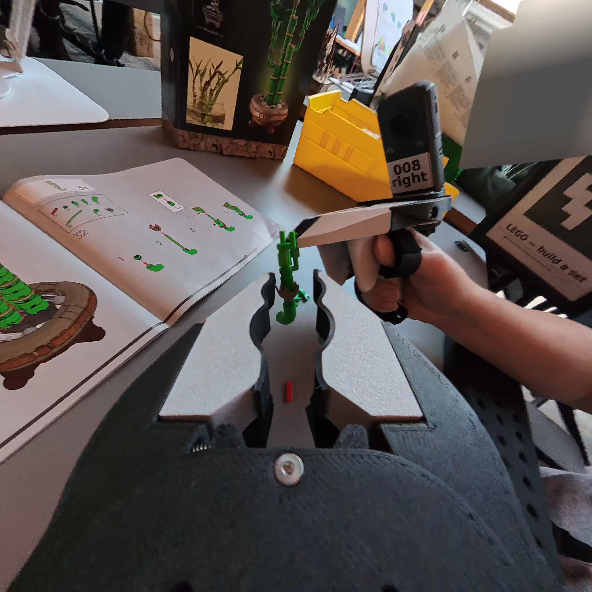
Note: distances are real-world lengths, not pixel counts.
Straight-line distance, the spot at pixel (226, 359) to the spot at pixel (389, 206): 14.7 cm.
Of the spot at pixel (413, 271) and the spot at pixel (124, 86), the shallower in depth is the spot at pixel (413, 271).
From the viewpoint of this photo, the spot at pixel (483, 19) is 437.0 cm away.
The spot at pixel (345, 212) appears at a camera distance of 15.3 cm.
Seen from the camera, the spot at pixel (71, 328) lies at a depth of 16.2 cm.
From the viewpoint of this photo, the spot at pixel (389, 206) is 16.7 cm away.
